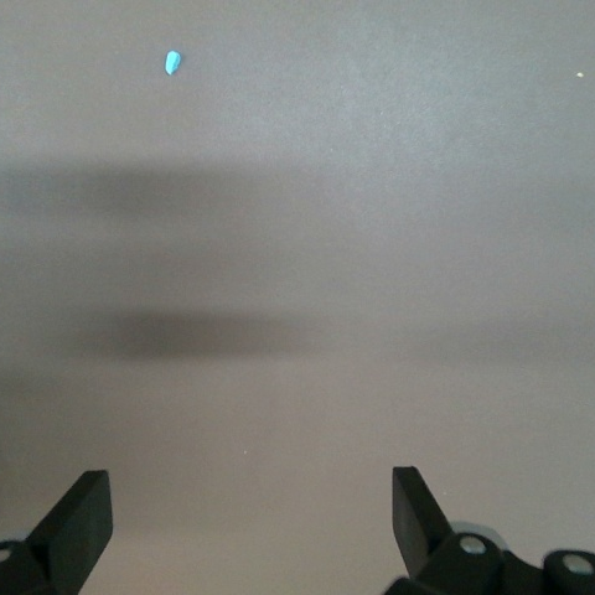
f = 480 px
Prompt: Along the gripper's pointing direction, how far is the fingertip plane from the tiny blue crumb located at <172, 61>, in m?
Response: 0.133

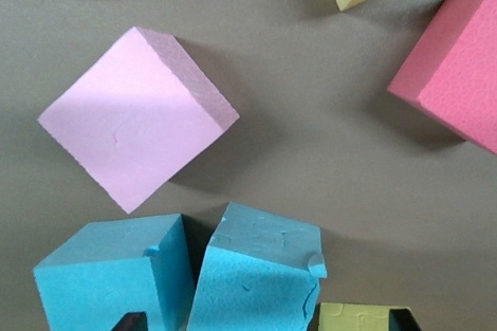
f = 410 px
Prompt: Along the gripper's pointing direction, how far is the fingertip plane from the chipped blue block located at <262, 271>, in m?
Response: 0.037

